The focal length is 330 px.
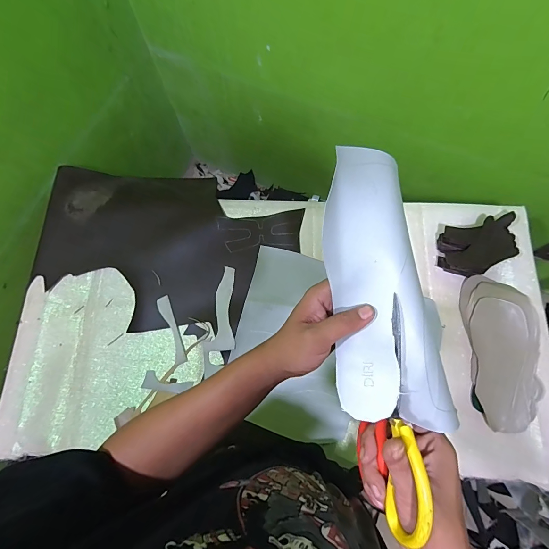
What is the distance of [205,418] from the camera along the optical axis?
0.355 metres

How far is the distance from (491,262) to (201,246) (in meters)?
0.653

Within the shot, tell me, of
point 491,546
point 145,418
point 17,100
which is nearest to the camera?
point 145,418

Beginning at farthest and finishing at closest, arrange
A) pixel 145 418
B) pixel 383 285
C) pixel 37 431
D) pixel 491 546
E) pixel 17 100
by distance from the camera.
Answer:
pixel 491 546 > pixel 17 100 > pixel 37 431 > pixel 145 418 > pixel 383 285

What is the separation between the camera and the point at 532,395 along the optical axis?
2.112ft

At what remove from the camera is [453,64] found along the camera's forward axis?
0.774 meters

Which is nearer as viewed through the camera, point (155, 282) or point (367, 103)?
point (155, 282)

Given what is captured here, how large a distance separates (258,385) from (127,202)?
689mm

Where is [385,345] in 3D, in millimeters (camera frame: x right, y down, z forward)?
(104, 67, 305)

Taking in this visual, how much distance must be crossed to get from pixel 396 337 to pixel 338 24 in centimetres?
80.2

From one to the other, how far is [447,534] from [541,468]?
1.798ft

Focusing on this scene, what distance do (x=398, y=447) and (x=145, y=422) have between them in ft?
0.887

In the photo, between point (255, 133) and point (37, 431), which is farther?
point (255, 133)

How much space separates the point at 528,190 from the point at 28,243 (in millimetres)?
1529

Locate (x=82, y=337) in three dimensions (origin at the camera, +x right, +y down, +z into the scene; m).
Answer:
(-0.443, 0.145, 0.750)

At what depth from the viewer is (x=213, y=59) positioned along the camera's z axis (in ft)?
3.406

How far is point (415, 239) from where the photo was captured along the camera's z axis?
79.4cm

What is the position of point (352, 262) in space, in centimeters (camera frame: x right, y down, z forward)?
(7.5, -1.2, 31.6)

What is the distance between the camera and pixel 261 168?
149.3 cm

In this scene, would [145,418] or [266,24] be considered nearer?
[145,418]

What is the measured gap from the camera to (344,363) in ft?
1.011

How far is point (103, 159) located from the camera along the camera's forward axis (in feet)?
3.729

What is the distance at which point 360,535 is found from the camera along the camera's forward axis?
341mm
